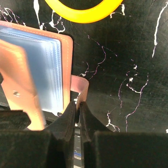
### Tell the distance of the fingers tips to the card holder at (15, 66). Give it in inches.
2.6 inches.

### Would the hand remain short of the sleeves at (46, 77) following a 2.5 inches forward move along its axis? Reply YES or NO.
NO.

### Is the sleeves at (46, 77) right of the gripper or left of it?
Left.

